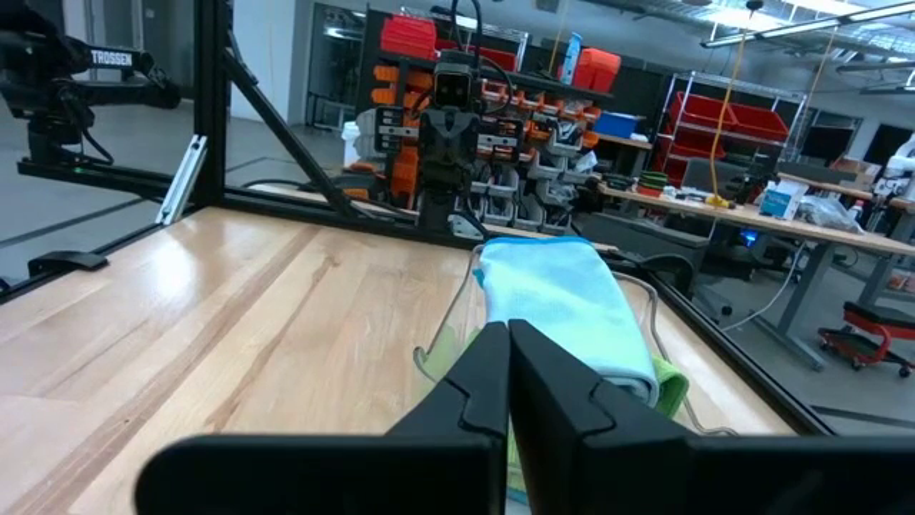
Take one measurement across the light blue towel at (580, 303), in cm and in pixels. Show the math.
True span ~ 14.3 cm
Edges: (482, 251), (642, 336)
Span in pixels = sqrt((642 - 482)**2 + (336 - 251)**2) = 181 px
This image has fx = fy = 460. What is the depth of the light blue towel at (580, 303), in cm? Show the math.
Distance = focal length * true span / span in pixels = 460 * 14.3 / 181 = 36.3 cm
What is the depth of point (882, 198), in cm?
286.1
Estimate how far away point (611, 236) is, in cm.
212.1
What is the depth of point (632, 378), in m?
0.259
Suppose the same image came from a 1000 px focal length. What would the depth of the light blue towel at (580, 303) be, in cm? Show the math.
Distance = focal length * true span / span in pixels = 1000 * 14.3 / 181 = 79.0 cm
